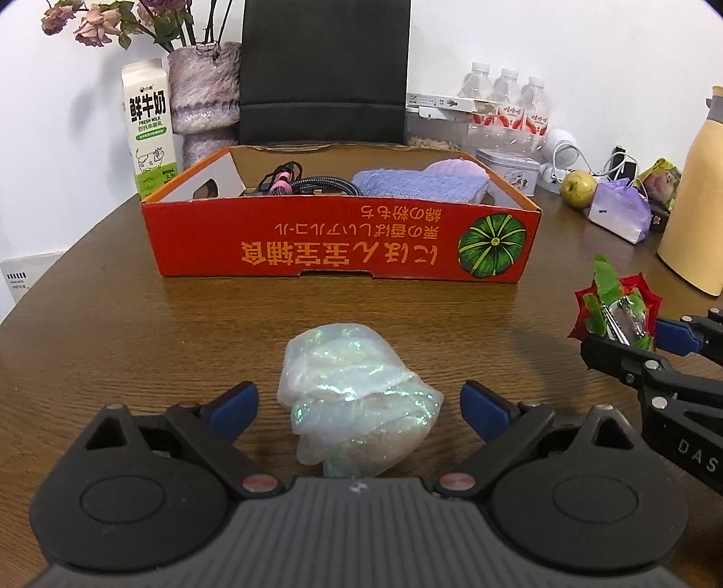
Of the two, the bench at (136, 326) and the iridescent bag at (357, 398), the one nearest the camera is the iridescent bag.
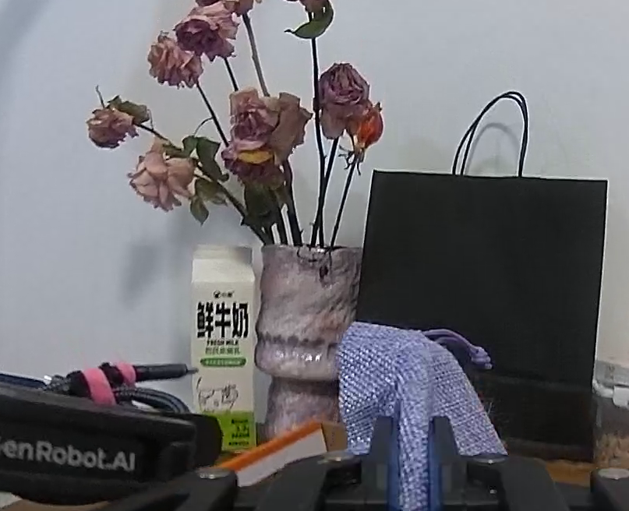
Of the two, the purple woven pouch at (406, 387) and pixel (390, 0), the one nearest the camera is the purple woven pouch at (406, 387).
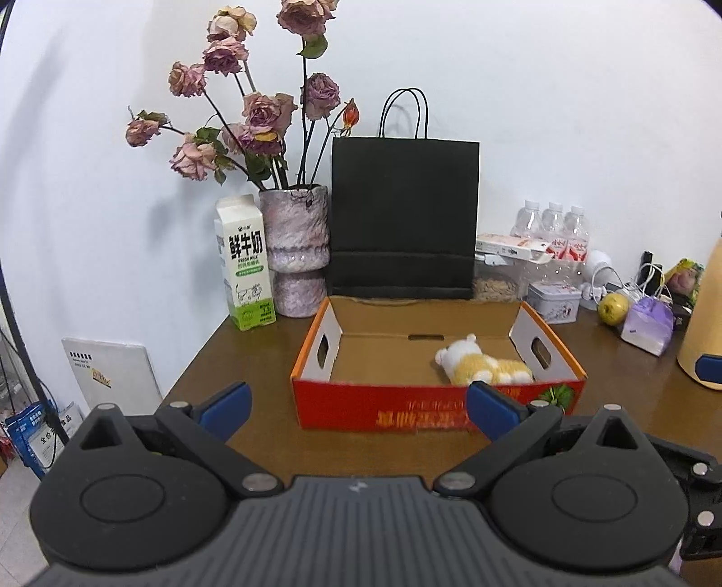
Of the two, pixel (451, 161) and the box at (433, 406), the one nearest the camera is the box at (433, 406).
